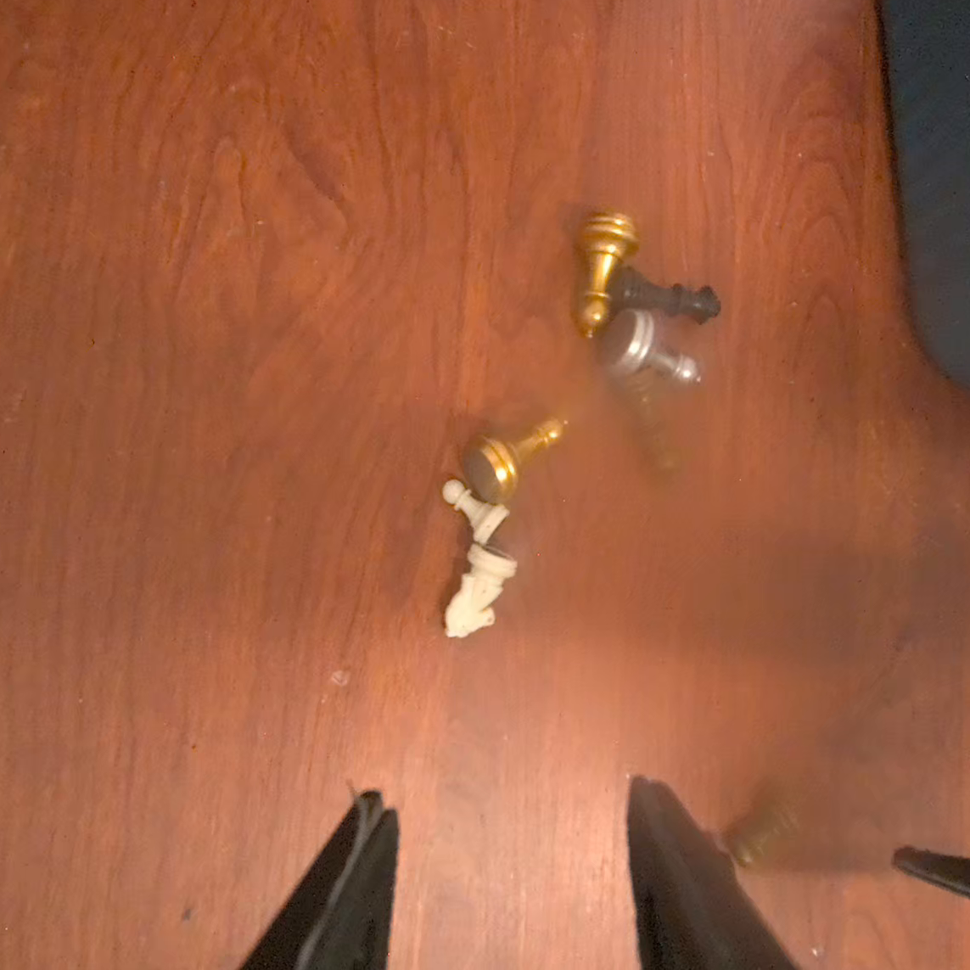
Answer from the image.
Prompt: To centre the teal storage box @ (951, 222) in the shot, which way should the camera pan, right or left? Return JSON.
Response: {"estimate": "right"}

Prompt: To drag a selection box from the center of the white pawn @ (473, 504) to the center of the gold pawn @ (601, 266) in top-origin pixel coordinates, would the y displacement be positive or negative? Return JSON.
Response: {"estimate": "negative"}

